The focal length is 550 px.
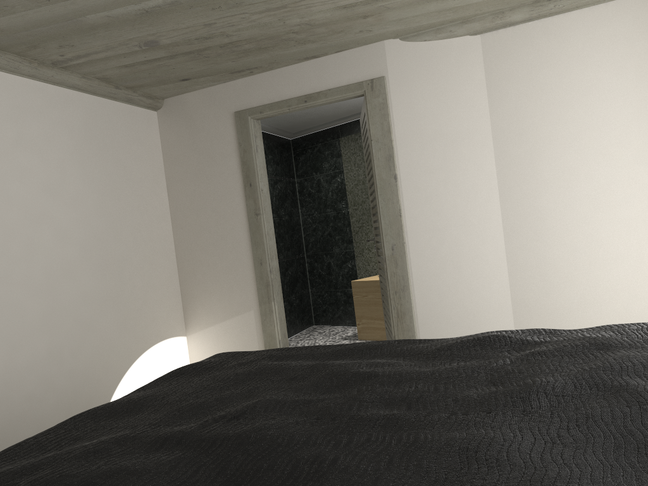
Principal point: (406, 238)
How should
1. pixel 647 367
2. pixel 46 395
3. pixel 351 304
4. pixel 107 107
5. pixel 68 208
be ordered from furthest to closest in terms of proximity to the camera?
pixel 351 304 → pixel 107 107 → pixel 68 208 → pixel 46 395 → pixel 647 367

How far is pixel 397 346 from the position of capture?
8.48 feet

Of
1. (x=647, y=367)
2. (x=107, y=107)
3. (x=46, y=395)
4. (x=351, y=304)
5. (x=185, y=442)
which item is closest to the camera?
(x=185, y=442)

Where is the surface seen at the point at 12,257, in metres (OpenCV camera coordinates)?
(-2.62, 0.12, 3.67)

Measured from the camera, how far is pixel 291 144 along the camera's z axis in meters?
8.23

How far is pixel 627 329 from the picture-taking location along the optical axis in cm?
233

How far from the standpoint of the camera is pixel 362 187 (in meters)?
7.39

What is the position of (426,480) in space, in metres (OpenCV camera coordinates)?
(0.04, 0.52, 1.20)

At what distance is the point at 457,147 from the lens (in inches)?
167

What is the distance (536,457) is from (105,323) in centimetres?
413

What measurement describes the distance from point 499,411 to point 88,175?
4083 mm

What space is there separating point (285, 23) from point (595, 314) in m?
2.97

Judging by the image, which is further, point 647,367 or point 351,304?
point 351,304

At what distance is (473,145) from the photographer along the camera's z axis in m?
4.22

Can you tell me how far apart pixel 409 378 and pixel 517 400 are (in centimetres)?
47

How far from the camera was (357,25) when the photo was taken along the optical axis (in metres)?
3.94

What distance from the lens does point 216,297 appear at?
5160 mm

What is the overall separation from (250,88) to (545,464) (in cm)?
439

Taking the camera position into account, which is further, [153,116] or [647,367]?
[153,116]

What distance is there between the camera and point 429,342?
2.62 meters

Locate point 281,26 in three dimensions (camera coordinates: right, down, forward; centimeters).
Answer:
(-86, -146, 379)

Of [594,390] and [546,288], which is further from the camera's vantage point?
[546,288]

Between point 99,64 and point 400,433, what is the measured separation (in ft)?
12.8
